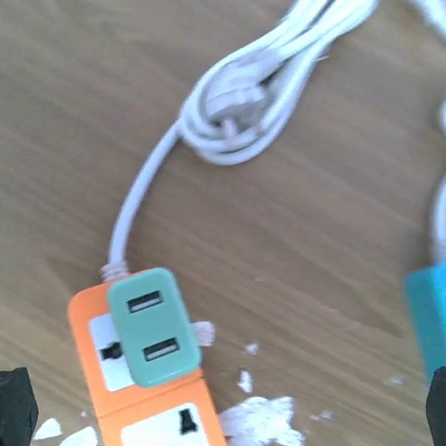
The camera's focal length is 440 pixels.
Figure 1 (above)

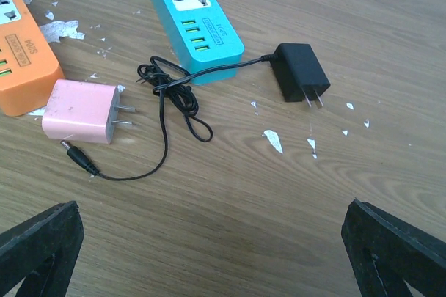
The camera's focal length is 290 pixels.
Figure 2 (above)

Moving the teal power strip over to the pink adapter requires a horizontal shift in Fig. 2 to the left.
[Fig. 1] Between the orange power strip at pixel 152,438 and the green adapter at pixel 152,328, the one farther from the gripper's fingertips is the orange power strip.
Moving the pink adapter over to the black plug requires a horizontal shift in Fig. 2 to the right.
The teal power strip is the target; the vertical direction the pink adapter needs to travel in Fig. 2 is up.
